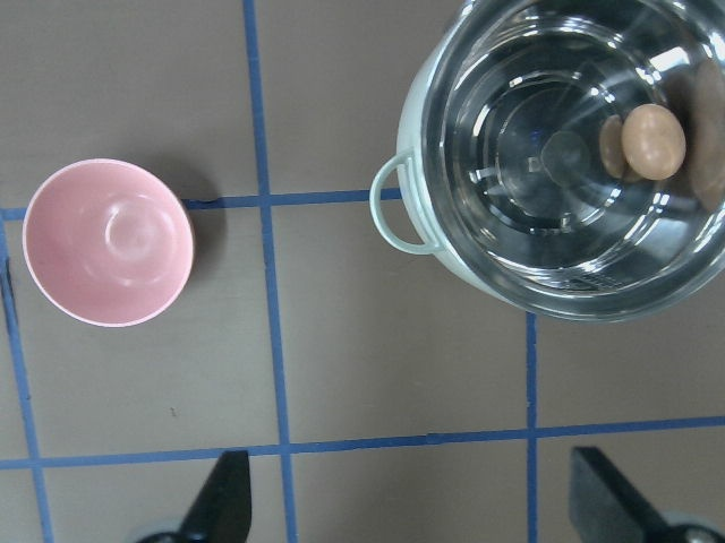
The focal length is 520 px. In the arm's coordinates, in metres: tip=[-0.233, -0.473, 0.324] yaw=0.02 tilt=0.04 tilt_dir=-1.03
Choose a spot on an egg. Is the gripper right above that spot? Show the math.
Egg: pixel (653, 136)
Going straight down, the gripper lands at: (372, 286)
Gap right in the image ≈ 0.210 m
Gap up in the image ≈ 0.125 m
Image right, in the arm's axes = (cos(yaw), sin(yaw)) = (cos(0.02), sin(0.02)) = (1.000, 0.020)
Image up, in the arm's axes = (-sin(yaw), cos(yaw)) = (-0.020, 1.000)
Move = gap right · image right + gap up · image up = 0.210 · (1.000, 0.020) + 0.125 · (-0.020, 1.000) = (0.207, 0.129) m
New position = tip + move = (-0.233, -0.473) + (0.207, 0.129) = (-0.026, -0.344) m
Length of the move = √(0.207² + 0.129²) = 0.244 m
Lined up (within 0.02 m)? 0.244 ≥ 0.02, so no
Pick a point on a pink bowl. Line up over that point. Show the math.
Pink bowl: pixel (107, 231)
Going straight down, the gripper lands at: (372, 286)
Gap right in the image ≈ -0.234 m
Gap up in the image ≈ 0.054 m
Image right, in the arm's axes = (cos(yaw), sin(yaw)) = (cos(0.02), sin(0.02)) = (1.000, 0.020)
Image up, in the arm's axes = (-sin(yaw), cos(yaw)) = (-0.020, 1.000)
Move = gap right · image right + gap up · image up = -0.234 · (1.000, 0.020) + 0.054 · (-0.020, 1.000) = (-0.235, 0.049) m
New position = tip + move = (-0.233, -0.473) + (-0.235, 0.049) = (-0.468, -0.424) m
Length of the move = √((-0.235)² + 0.049²) = 0.240 m
Lined up to begin with (within 0.02 m)? 0.240 ≥ 0.02, so no
